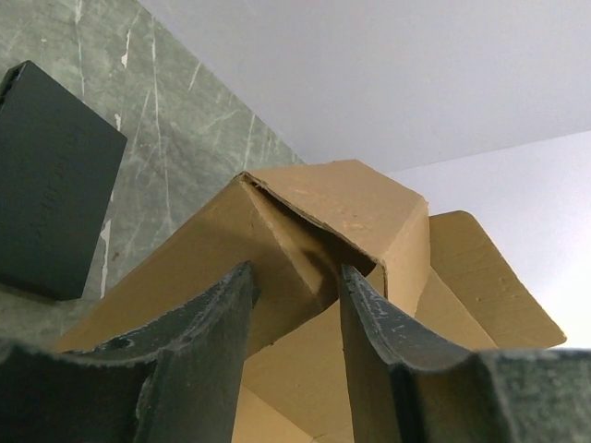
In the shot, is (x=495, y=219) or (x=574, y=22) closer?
(x=574, y=22)

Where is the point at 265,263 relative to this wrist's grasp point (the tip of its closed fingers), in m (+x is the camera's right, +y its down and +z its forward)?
(-0.011, -0.003, 0.002)

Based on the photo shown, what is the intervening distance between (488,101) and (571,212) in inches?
11.99

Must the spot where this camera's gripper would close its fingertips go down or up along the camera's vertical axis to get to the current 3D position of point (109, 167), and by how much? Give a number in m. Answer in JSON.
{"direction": "up", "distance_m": 0.067}

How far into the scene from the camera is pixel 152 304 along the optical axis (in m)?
0.173

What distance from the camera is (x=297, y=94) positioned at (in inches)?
26.44

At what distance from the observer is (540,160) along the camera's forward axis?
0.836 m

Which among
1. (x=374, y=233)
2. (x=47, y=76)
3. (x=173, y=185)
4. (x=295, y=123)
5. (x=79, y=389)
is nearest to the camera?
(x=79, y=389)

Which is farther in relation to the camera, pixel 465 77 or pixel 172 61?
pixel 465 77

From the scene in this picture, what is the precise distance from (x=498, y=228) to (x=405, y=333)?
2.823 ft

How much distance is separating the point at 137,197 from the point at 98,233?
0.292 feet

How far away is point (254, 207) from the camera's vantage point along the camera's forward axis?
0.490 ft

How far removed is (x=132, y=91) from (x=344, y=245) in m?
0.364

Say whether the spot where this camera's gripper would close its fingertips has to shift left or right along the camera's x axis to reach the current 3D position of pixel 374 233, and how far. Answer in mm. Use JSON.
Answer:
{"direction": "right", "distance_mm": 34}

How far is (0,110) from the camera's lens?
11.31 inches

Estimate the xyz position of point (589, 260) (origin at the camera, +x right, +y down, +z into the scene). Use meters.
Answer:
(0.575, 0.077, 0.748)

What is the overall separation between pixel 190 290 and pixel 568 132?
0.924 meters

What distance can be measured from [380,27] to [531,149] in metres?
0.519

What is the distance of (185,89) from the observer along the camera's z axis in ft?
1.741

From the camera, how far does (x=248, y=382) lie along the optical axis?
43.5cm

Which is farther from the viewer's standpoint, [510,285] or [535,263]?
[535,263]

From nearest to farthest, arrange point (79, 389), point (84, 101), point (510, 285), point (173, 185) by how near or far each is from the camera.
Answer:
point (79, 389)
point (510, 285)
point (84, 101)
point (173, 185)

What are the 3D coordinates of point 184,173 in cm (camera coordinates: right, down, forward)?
(-13.6, -5.8, 49.7)

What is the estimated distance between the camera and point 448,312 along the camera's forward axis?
0.335 meters

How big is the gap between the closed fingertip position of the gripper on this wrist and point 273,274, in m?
0.008

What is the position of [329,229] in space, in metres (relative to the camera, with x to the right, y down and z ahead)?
(0.013, 0.003, 0.156)

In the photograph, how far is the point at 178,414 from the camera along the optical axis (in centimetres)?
6.7
